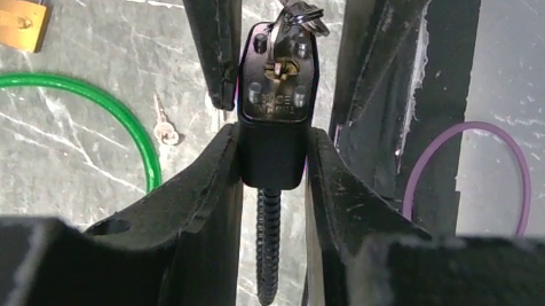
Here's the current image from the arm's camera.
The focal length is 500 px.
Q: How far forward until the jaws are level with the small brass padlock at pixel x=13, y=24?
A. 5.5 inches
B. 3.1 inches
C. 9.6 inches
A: C.
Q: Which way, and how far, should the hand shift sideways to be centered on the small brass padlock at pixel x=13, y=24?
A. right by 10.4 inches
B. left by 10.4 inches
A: B.
